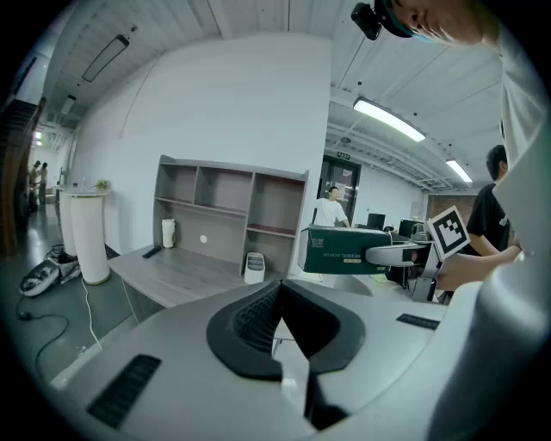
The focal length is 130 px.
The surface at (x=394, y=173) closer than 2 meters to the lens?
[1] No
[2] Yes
1
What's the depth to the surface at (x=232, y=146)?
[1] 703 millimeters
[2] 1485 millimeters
1
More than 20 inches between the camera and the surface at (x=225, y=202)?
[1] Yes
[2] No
1
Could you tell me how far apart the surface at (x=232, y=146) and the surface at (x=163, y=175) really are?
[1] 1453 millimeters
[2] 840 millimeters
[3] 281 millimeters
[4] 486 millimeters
4
